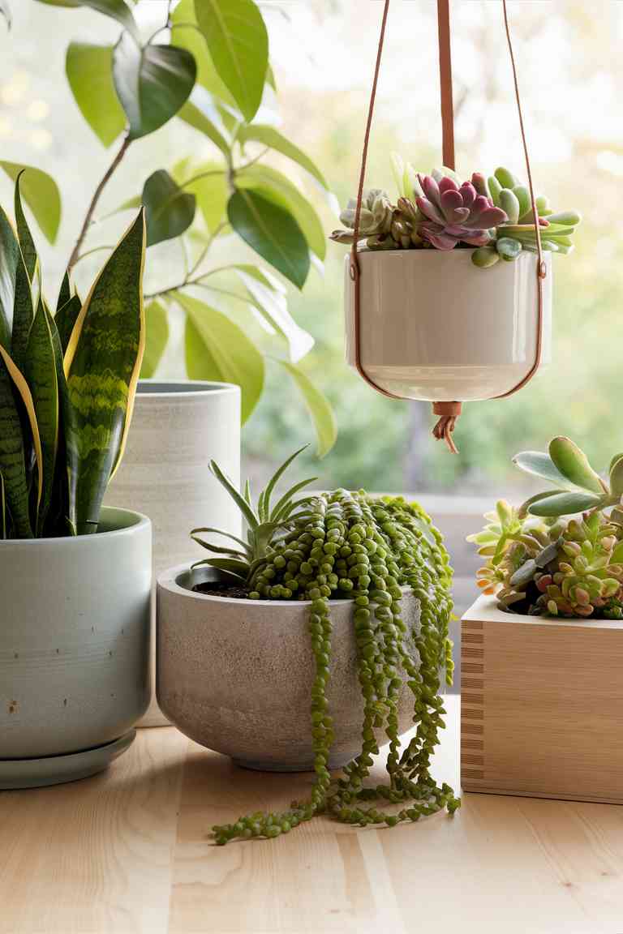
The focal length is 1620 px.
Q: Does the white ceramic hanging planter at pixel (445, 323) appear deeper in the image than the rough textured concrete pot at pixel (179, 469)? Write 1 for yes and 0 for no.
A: 0
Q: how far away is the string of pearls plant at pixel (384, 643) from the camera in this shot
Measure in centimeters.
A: approx. 117.2 cm
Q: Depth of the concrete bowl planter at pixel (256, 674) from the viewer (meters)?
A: approx. 1.174 m
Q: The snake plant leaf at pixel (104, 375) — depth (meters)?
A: approx. 1.237 m
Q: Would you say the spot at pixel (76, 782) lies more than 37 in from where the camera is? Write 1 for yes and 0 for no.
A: 1
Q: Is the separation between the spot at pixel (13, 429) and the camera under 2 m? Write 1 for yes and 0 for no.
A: 1
